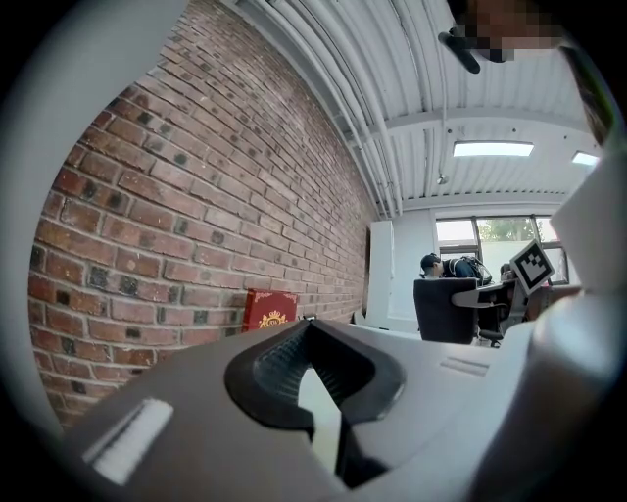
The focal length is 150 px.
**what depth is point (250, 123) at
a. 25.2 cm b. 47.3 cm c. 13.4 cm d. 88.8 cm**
b

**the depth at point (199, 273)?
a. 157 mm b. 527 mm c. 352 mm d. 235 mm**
c

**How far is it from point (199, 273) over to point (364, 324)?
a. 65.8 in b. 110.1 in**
a

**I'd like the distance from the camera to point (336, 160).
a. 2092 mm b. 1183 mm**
b

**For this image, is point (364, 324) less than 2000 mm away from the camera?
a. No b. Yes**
b

